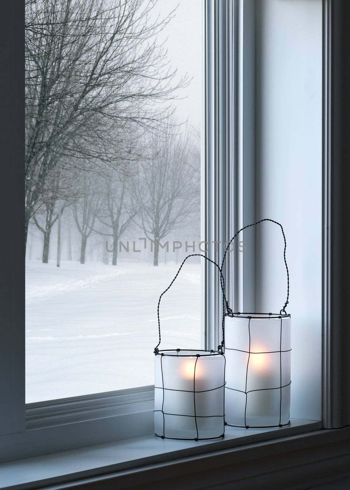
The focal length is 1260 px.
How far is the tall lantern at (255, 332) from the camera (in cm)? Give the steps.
Endpoints: (255, 222), (260, 427)
Actual size ≈ 33.6 cm
Size in pixels = sqrt((260 - 255)^2 + (427 - 222)^2) = 205 px
Distance = focal length * actual size / size in pixels = 1260 * 33.6 / 205 = 206.5 cm
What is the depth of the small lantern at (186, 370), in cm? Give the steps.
Endpoints: (190, 254), (189, 440)
Actual size ≈ 29.4 cm
Size in pixels = sqrt((190 - 189)^2 + (440 - 254)^2) = 186 px
Distance = focal length * actual size / size in pixels = 1260 * 29.4 / 186 = 199.2 cm
